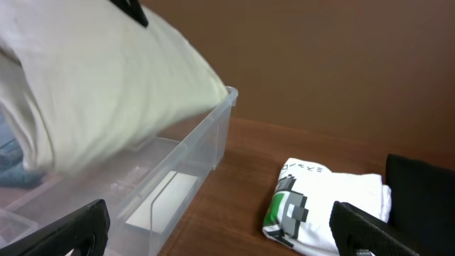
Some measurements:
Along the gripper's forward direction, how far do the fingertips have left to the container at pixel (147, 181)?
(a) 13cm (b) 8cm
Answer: (b)
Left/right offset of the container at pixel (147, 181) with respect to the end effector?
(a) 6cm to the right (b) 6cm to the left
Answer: (b)
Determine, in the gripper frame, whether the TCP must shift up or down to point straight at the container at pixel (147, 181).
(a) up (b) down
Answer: (b)
